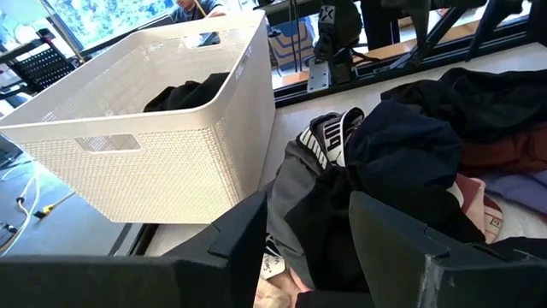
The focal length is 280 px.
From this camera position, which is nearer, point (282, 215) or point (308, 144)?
point (282, 215)

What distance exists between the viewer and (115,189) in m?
0.39

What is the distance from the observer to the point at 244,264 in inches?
2.78

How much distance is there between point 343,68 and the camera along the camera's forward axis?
59.6 cm

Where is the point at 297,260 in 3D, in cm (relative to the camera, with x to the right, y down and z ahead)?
(2.0, 9.5, 25.4)

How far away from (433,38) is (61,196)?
128.15 inches

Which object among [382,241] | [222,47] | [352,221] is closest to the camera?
[382,241]

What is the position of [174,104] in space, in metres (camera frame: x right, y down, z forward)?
(-0.138, -0.071, 0.377)

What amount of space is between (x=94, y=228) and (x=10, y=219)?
4.125ft

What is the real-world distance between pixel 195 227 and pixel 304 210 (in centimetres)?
26.9

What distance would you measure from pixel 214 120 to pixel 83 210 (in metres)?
2.65

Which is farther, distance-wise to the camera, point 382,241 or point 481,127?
point 481,127

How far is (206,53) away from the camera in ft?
1.97

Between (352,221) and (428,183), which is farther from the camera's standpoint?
(428,183)

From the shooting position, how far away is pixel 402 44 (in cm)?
66.9

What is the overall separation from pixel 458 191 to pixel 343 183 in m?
0.14

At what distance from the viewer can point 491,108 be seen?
1.165 ft

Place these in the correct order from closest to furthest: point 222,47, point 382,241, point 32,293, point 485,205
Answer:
point 32,293 → point 382,241 → point 485,205 → point 222,47

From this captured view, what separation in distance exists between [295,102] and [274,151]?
0.550 ft

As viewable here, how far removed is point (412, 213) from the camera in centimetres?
24.3

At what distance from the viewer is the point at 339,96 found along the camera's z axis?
60.9cm

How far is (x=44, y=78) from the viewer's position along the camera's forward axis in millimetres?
1971

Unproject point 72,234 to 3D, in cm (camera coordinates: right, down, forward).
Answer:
(-159.2, 60.8, 213.7)
